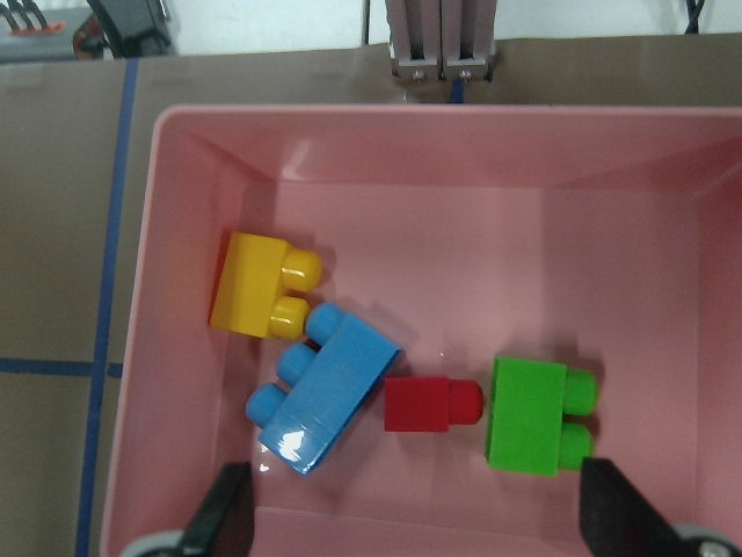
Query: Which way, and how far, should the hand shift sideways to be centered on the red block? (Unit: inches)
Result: Right: 0.6 in.
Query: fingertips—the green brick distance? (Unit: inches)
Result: Approximately 6.7 in.
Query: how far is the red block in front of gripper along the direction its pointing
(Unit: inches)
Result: Approximately 6.0 in.
